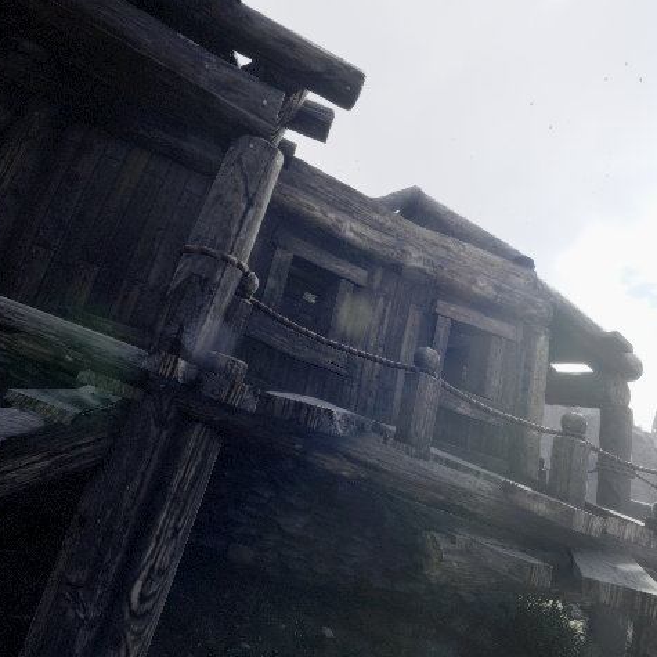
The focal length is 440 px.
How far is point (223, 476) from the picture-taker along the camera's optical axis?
4899mm

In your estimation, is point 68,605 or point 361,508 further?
point 361,508

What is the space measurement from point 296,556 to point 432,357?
310cm

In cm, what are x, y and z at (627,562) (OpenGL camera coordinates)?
(227, -179, -360)

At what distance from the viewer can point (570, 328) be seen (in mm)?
7284

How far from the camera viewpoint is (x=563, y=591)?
11.4 feet

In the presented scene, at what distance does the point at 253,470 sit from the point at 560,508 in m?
3.15

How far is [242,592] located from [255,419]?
9.10ft

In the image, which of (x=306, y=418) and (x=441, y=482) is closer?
(x=306, y=418)

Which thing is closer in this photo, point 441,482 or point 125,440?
point 125,440

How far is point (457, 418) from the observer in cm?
621

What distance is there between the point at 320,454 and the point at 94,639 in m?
1.62

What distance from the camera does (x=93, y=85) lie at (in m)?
4.27

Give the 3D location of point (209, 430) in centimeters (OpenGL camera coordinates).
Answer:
(-76, -65, -274)

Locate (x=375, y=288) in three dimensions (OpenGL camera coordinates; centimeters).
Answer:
(62, 54, -604)

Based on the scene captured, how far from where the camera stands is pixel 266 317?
5.31 m

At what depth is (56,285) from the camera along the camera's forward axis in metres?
4.52

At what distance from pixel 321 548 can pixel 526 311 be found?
437cm

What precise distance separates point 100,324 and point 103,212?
1291 millimetres

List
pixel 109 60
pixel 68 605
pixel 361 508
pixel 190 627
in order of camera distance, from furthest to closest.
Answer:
pixel 361 508
pixel 190 627
pixel 109 60
pixel 68 605

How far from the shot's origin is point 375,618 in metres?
4.73

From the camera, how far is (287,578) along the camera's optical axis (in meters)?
4.96

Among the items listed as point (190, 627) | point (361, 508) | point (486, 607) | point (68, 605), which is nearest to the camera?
point (68, 605)
